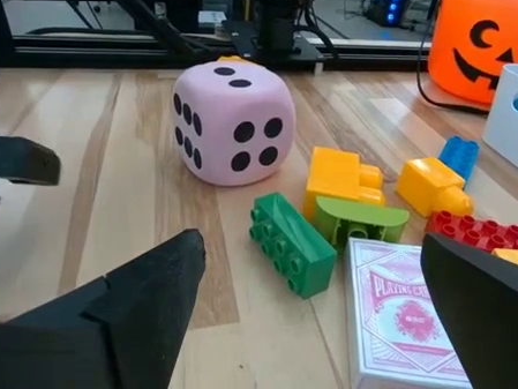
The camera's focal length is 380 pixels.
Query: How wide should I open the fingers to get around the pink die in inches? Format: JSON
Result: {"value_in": 3.8}
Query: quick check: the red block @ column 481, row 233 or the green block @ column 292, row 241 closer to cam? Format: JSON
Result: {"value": "green block"}
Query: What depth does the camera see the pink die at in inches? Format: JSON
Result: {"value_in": 10.6}
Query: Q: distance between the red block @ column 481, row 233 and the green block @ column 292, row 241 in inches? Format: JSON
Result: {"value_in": 5.4}
